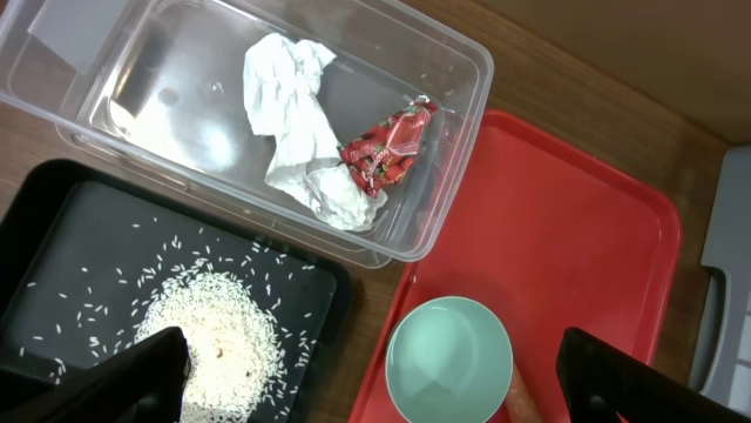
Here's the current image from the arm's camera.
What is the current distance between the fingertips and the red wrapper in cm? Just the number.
28
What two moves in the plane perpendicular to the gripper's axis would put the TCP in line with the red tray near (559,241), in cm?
right 20, down 14
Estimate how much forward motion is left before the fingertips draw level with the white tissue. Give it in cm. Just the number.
29
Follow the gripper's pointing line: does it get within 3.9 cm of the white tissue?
No
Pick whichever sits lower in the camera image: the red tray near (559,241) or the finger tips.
The finger tips
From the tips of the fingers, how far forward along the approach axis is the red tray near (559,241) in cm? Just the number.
29
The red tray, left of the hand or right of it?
right
